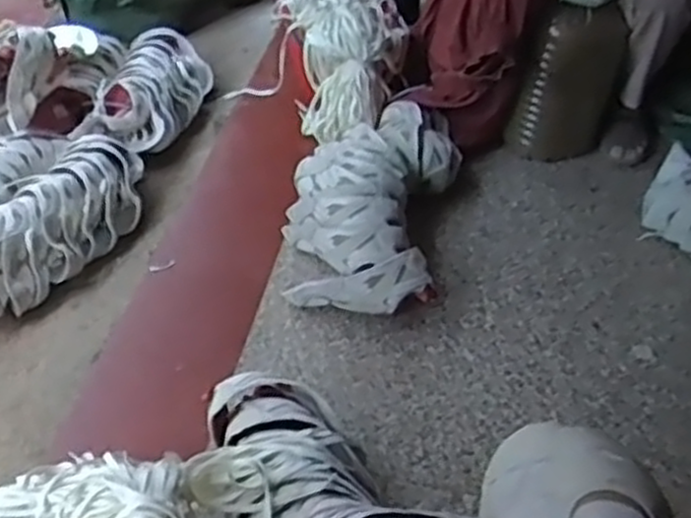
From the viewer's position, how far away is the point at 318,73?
1.693 metres

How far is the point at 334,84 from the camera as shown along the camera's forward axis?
166.3 cm

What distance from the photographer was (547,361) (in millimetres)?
1274

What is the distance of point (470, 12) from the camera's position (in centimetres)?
155.5

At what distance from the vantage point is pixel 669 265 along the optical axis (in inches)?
58.07

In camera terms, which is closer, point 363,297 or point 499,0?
point 363,297

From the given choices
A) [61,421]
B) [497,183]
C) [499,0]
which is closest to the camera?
[61,421]

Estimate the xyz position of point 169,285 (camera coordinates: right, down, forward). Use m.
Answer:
(-0.307, 0.046, 1.350)

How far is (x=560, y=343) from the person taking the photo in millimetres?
1308

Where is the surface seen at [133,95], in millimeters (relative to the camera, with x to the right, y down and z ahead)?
(-444, -342, 1621)

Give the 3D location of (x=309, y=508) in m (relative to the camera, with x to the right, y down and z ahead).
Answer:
(-0.042, 0.288, 0.897)

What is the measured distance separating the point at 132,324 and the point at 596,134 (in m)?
1.028

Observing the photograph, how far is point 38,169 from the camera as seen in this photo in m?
1.461

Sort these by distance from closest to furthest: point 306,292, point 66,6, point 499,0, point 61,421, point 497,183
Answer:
point 61,421
point 306,292
point 499,0
point 497,183
point 66,6

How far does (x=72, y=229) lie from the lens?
4.480 feet

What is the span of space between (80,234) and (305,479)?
690 mm

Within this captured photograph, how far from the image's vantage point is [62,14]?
2.156m

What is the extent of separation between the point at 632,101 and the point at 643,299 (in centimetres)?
42.5

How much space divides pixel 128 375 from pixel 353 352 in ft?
1.171

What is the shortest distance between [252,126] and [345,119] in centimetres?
32.2

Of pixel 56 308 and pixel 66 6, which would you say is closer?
pixel 56 308

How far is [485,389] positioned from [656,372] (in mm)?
338
